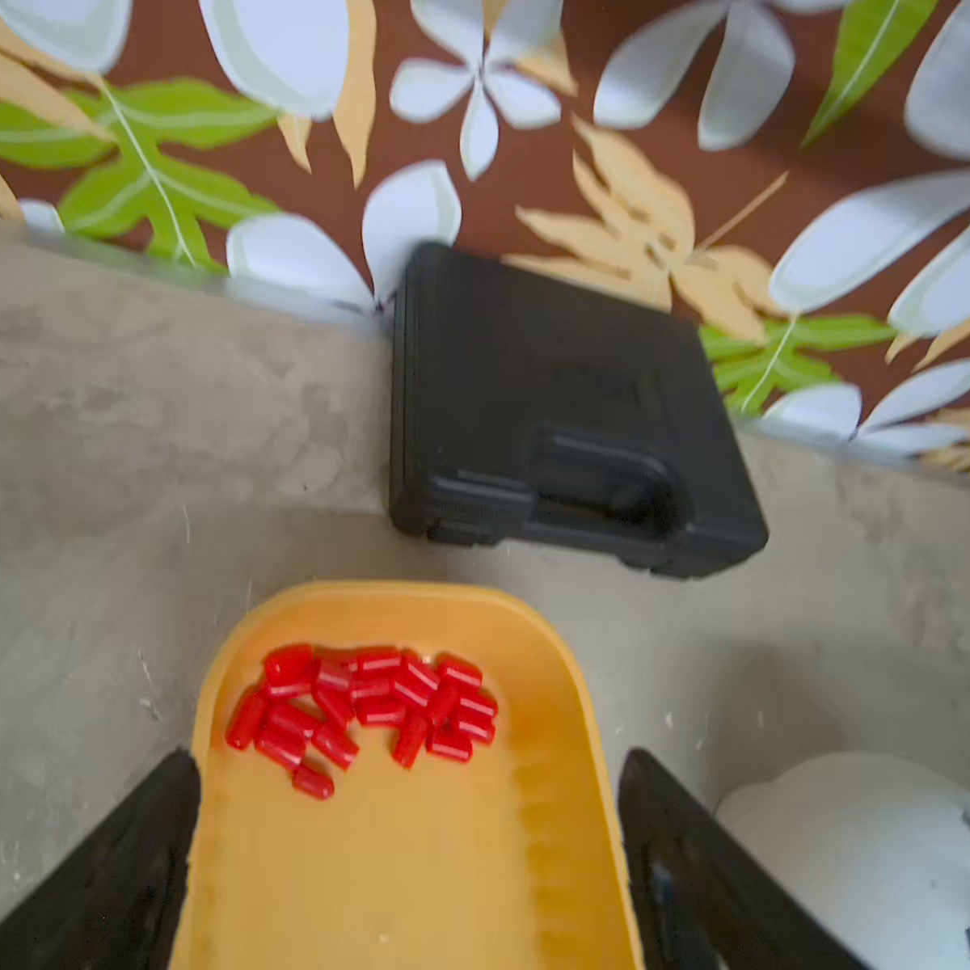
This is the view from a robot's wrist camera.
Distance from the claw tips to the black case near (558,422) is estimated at 25 cm.
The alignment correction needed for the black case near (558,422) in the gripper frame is 8 cm right and 3 cm down.
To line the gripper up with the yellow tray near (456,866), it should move 2 cm right and 17 cm down.
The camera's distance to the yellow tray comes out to 25 cm.
